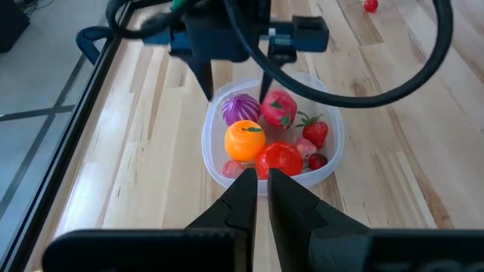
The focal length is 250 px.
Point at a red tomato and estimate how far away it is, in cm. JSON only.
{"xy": [280, 156], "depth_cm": 27.6}
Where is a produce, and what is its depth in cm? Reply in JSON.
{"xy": [244, 134], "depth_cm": 28.9}
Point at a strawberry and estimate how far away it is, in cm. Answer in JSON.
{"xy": [314, 131], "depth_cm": 30.1}
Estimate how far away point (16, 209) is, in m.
1.462
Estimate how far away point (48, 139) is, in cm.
175.1
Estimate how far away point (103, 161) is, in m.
0.388
